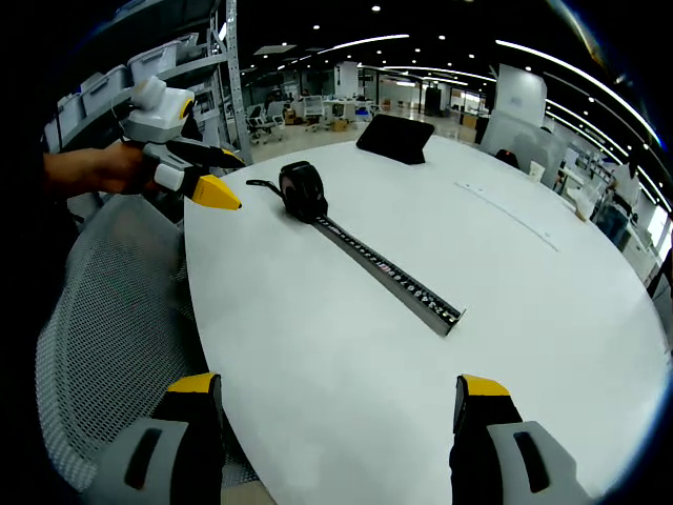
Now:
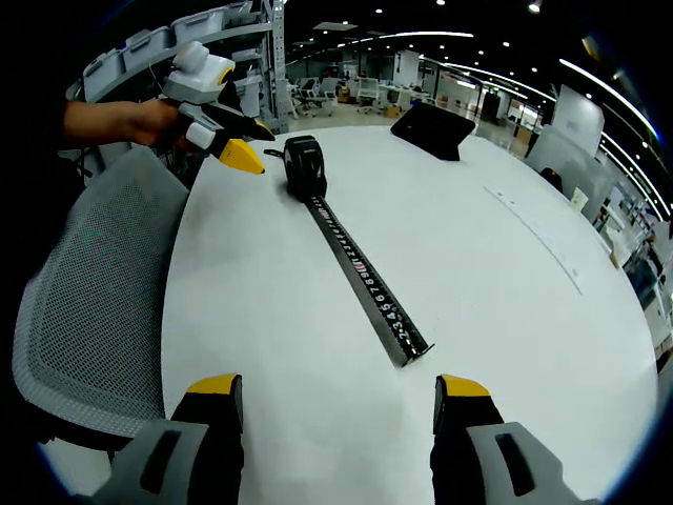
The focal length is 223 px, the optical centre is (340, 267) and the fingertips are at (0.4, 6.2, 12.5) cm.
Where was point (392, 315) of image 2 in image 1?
[425, 298]
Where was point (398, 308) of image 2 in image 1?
[427, 292]
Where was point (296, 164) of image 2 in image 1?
[299, 189]
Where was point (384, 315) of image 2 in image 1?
[420, 300]
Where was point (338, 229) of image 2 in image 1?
[352, 241]
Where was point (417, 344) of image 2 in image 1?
[452, 314]
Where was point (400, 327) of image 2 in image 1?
[434, 306]
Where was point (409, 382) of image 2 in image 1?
[455, 346]
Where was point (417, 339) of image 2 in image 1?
[450, 311]
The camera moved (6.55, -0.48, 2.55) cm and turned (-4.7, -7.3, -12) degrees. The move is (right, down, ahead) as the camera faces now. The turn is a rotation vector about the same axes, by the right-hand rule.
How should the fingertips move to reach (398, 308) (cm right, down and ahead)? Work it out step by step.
In image 1: (427, 292)
Lens distortion: too large to triangulate
Depth ≈ 18.9 cm
Right of the camera ≈ 5.1 cm
Down from the camera ≈ 3.7 cm
From the fingertips = (right, down, depth) - fingertips = (5.1, 3.7, 18.9) - (0.4, 6.2, 12.5) = (4.7, -2.5, 6.4) cm
Is that point where the fingertips would close? no
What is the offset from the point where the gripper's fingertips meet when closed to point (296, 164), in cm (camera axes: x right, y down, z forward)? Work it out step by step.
In image 1: (299, 189)
Lens distortion: small
Without the rotation = (299, 189) rotated by (4.7, 7.3, 12) degrees = (346, 165)
Disparity in x = 346 - 296 = 50 px
Pixels from centre = 346 - 340 = 6 px
Depth = (focal length * move right - pixels from centre * move ahead) / disparity = (223 * 6.55 - 6 * 2.55) / 50 = (1460.65 - 15.3) / 50 = 1445.35 / 50 = 28.9 cm
Right of the camera ≈ -6.2 cm
Down from the camera ≈ -14.6 cm
From the fingertips = (right, down, depth) - fingertips = (-6.2, -14.6, 28.9) - (0.4, 6.2, 12.5) = (-6.6, -20.8, 16.4) cm
Is that point where the fingertips would close? no
